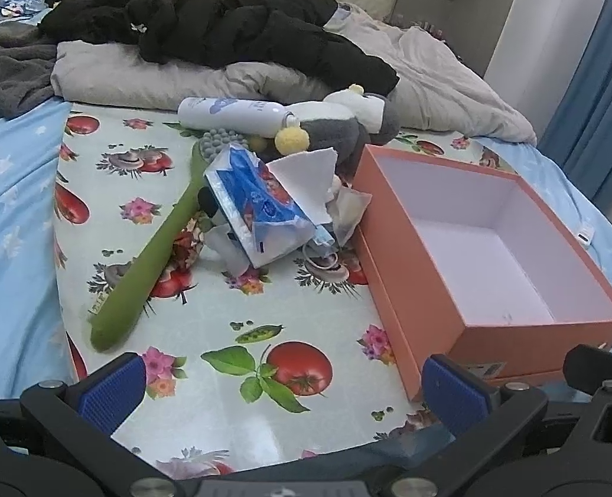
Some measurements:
point-to-point distance the point at column 41, row 369–the point at column 195, row 142 (mm):
449
point-to-point distance the point at column 116, row 113–the point at column 548, row 85 (mm):
2505
point-to-point distance the point at column 172, row 74–the point at column 447, row 274 (mm):
663
the point at column 365, row 447 camera distance (mm):
390
